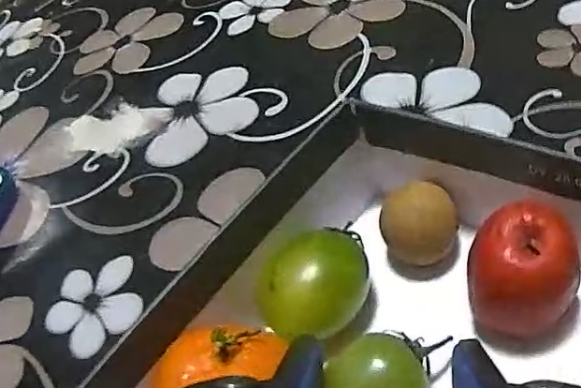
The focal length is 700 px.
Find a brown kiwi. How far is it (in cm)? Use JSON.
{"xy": [418, 222], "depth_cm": 20.9}
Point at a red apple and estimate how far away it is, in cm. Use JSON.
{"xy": [524, 265], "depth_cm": 17.5}
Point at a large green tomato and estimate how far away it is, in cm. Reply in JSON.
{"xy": [313, 280], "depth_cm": 19.2}
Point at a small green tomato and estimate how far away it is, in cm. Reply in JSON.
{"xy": [376, 385], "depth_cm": 15.8}
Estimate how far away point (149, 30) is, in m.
0.383
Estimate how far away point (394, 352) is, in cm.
16.2
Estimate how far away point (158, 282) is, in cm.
24.3
